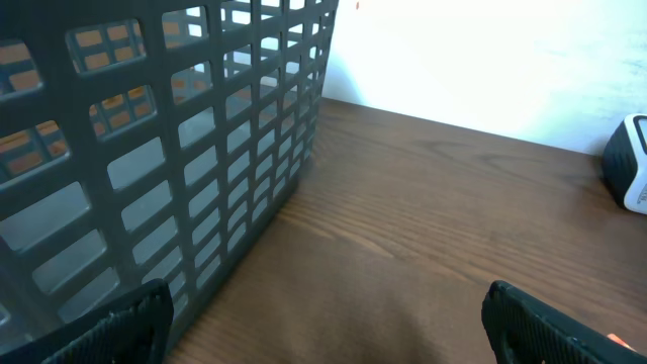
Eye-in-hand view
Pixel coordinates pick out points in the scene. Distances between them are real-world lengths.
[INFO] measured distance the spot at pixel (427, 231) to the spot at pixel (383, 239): 0.053 m
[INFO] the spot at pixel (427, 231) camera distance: 0.357 m
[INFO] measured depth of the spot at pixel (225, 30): 0.157 m
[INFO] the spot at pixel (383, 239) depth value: 0.343 m
